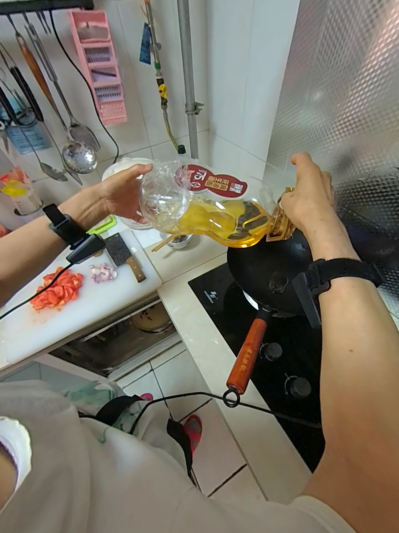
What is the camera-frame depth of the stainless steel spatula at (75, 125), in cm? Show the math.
Edge pixels: (25, 25), (96, 152)
Physical size parallel to the image plane ≈ 48.9 cm
Apparent size = sqrt((96 - 25)^2 + (152 - 25)^2) = 145 px
Focal length ≈ 210 px
Distance from the camera = focal length * physical size / apparent size = 210 * 48.9 / 145 = 70.8 cm
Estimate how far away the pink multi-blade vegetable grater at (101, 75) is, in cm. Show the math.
Edge pixels: (86, 11), (113, 125)
Physical size parallel to the image plane ≈ 37.8 cm
Apparent size = sqrt((113 - 86)^2 + (125 - 11)^2) = 117 px
Distance from the camera = focal length * physical size / apparent size = 210 * 37.8 / 117 = 67.8 cm
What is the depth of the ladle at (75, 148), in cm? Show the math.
Edge pixels: (30, 24), (88, 174)
Physical size parallel to the image plane ≈ 52.6 cm
Apparent size = sqrt((88 - 30)^2 + (174 - 24)^2) = 161 px
Distance from the camera = focal length * physical size / apparent size = 210 * 52.6 / 161 = 68.6 cm
